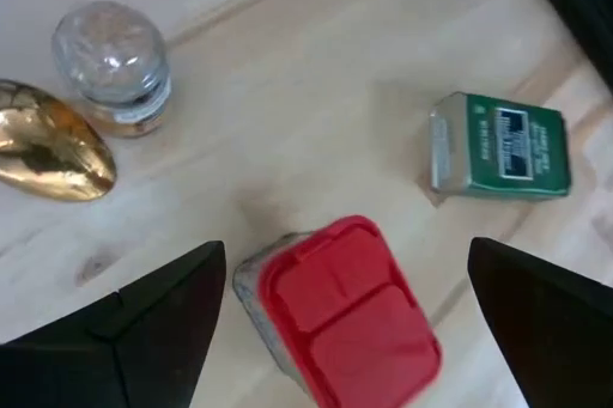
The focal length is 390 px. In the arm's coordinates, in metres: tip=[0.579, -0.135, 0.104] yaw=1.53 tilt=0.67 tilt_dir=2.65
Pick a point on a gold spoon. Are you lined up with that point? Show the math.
Gold spoon: pixel (19, 133)
Spot straight below the gripper: (332, 265)
Error right in the image ≈ -0.116 m
Error up in the image ≈ 0.055 m
Image right, in the arm's axes = (cos(yaw), sin(yaw)) = (cos(1.53), sin(1.53)) = (0.041, 0.999)
Image up, in the arm's axes = (-sin(yaw), cos(yaw)) = (-0.999, 0.041)
Move = error right * image right + error up * image up = -0.116 * (0.041, 0.999) + 0.055 * (-0.999, 0.041) = (-0.060, -0.114) m
Target = tip + move = (0.579, -0.135) + (-0.060, -0.114) = (0.519, -0.249) m
Distance to move = sqrt((-0.060)^2 + (-0.114)^2) = 0.129 m
Lined up (within 0.02 m)? 0.129 >= 0.02, so no
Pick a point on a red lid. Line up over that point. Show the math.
Red lid: pixel (339, 303)
Spot straight below the gripper: (332, 265)
Error right in the image ≈ 0.003 m
Error up in the image ≈ -0.012 m
Image right, in the arm's axes = (cos(yaw), sin(yaw)) = (cos(1.53), sin(1.53)) = (0.041, 0.999)
Image up, in the arm's axes = (-sin(yaw), cos(yaw)) = (-0.999, 0.041)
Move = error right * image right + error up * image up = 0.003 * (0.041, 0.999) + (-0.012) * (-0.999, 0.041) = (0.012, 0.003) m
Target = tip + move = (0.579, -0.135) + (0.012, 0.003) = (0.591, -0.132) m
Distance to move = sqrt(0.012^2 + 0.003^2) = 0.012 m
Lined up to begin with (within 0.02 m)? 0.012 < 0.02, so yes
